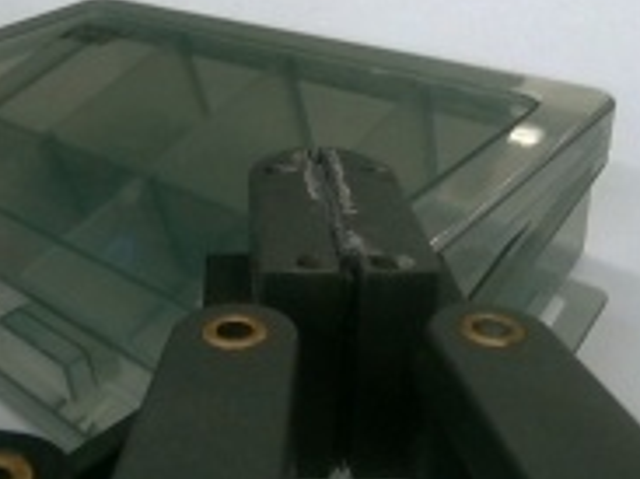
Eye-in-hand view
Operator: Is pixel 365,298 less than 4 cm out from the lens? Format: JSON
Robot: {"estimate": false}
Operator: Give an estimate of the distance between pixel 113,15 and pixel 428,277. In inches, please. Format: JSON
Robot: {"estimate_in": 9.6}
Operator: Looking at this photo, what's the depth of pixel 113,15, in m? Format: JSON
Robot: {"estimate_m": 0.290}
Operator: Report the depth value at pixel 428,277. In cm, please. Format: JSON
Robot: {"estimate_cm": 8.5}
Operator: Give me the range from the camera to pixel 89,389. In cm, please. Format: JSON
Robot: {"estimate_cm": 14.5}
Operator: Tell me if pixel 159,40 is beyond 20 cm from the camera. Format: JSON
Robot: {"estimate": true}
